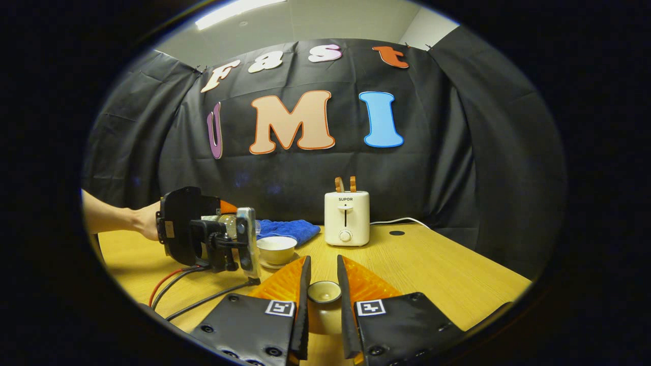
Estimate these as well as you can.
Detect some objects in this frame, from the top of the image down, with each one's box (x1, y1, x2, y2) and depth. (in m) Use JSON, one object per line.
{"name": "black curtain", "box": [158, 39, 478, 248], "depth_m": 0.574}
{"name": "beige letter M", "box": [249, 90, 335, 154], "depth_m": 0.629}
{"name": "blue letter I", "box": [359, 92, 404, 147], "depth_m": 0.602}
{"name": "white toaster", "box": [324, 191, 370, 247], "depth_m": 0.420}
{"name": "blue towel", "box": [257, 220, 320, 248], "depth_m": 0.475}
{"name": "white bowl", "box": [257, 236, 298, 264], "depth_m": 0.281}

